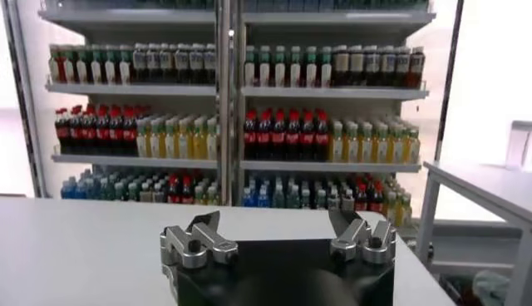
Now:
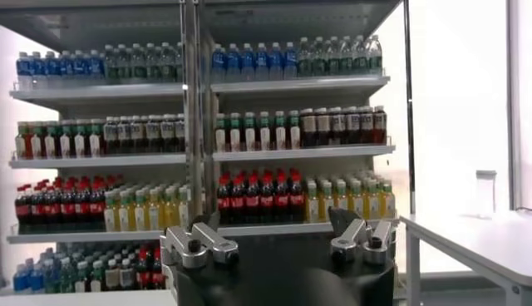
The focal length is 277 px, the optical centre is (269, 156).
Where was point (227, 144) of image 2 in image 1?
[256, 78]
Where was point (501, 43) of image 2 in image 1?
out of view
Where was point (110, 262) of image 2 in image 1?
[143, 185]
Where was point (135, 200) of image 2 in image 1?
[165, 130]
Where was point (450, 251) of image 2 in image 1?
[472, 195]
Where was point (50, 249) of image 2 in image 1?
[88, 170]
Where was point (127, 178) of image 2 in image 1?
[157, 108]
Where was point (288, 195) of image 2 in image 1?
[314, 134]
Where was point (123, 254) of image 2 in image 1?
[154, 179]
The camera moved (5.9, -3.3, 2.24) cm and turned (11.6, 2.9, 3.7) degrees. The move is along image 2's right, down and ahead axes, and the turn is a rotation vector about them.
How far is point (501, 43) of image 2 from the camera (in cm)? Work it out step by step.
Same point in image 1: out of view, so can't triangulate
Estimated depth ≈ 186.4 cm
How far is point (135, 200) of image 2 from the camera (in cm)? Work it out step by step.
Same point in image 1: (165, 130)
Lens distortion: small
Without the rotation = (165, 130) rotated by (-11.6, -2.9, -3.7) degrees = (149, 194)
Shift in x = 149 - 135 = 14 px
Pixels from centre = 149 - 269 = -120 px
Depth = (focal length * move right - pixels from centre * move ahead) / shift = (277 * 5.9 - (-120) * 2.24) / 14 = (1634.3 - (-268.8)) / 14 = 1903.1 / 14 = 135.9 cm
